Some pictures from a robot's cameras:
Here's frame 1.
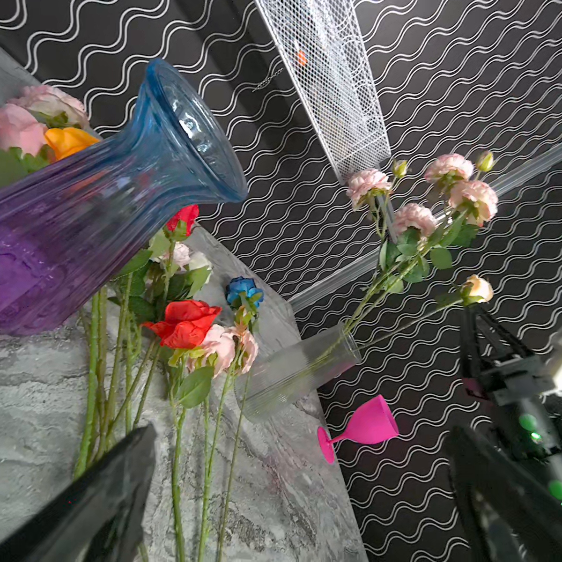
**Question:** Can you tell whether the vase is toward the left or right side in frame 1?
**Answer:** Left

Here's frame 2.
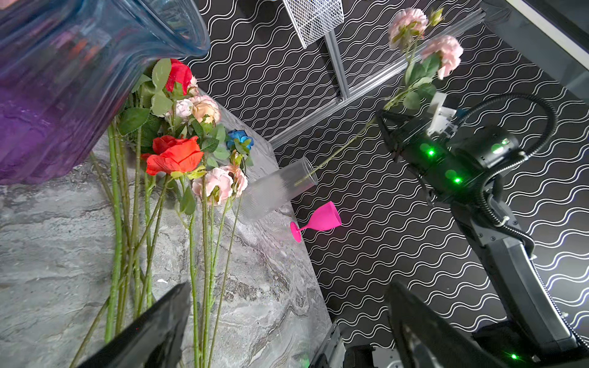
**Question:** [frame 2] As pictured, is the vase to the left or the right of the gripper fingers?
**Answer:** Left

